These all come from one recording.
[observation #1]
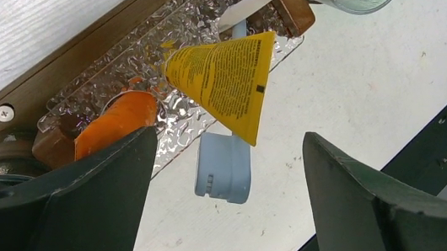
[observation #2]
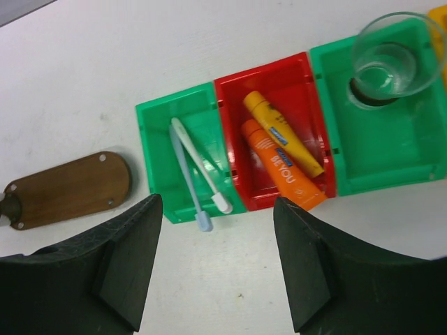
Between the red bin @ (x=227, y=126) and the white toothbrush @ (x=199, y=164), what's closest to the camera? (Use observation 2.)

The red bin.

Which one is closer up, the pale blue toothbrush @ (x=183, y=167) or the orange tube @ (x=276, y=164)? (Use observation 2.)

Pretty sure it's the orange tube.

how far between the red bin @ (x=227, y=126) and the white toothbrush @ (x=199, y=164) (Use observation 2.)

Approximately 8.4 cm.

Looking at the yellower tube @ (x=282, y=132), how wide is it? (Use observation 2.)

2.8 cm wide.

